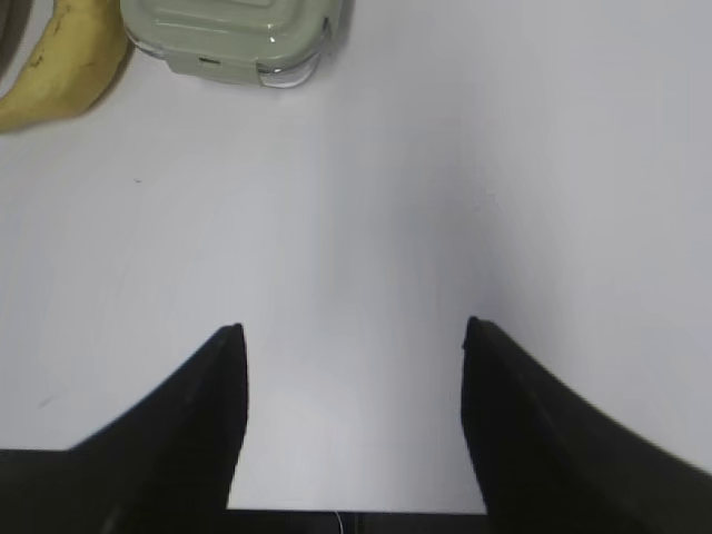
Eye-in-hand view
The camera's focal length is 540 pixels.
Measured from the camera, point (216, 83) is 309 millimeters away.
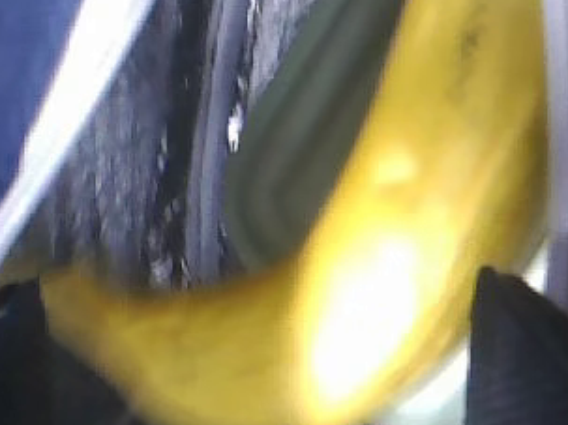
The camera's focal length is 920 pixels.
Measured from the camera, point (0, 345) is 100 millimeters away.
